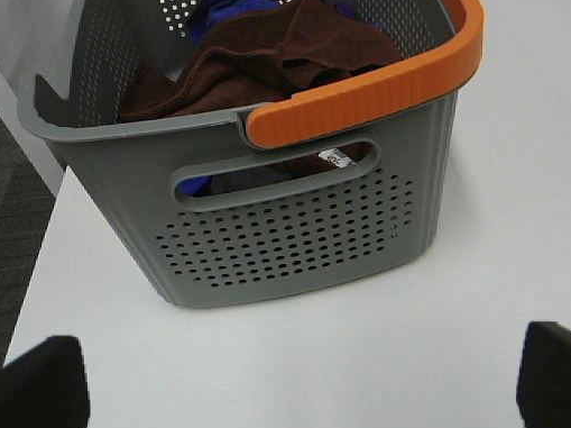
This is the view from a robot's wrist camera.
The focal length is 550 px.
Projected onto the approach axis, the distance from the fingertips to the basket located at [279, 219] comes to 0.226 metres.
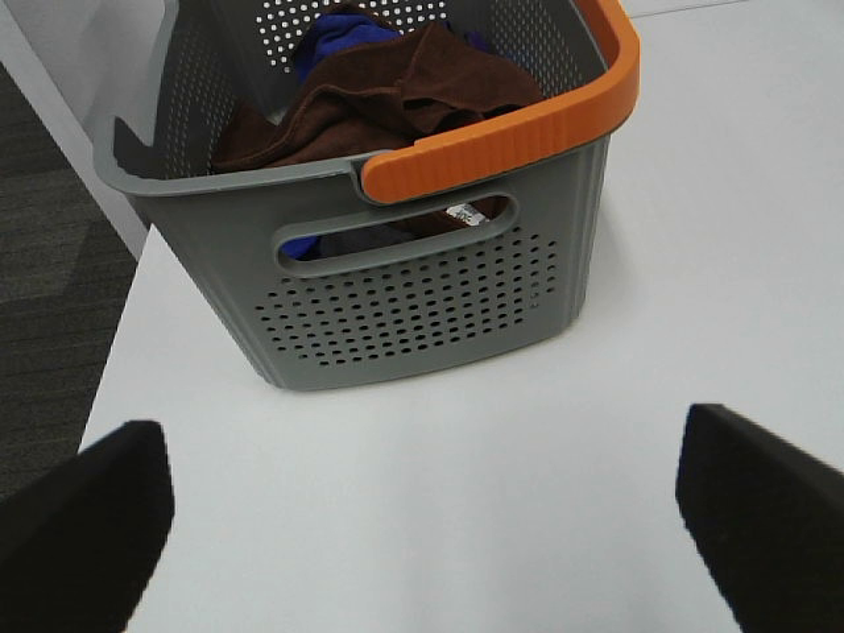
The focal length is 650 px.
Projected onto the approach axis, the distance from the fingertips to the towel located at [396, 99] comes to 0.358 metres.
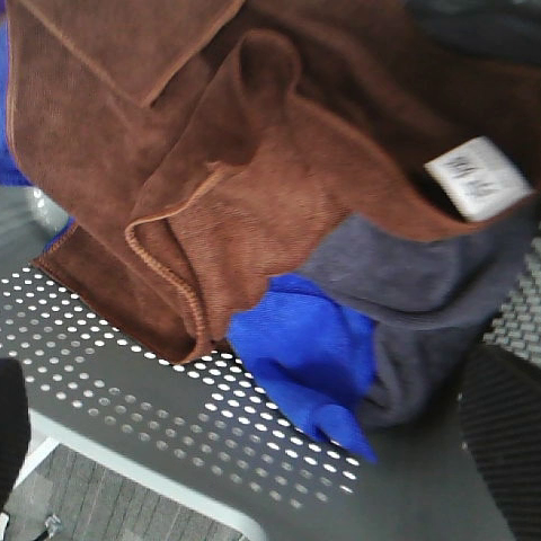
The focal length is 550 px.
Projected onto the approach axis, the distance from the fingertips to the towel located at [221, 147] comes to 0.179 metres.
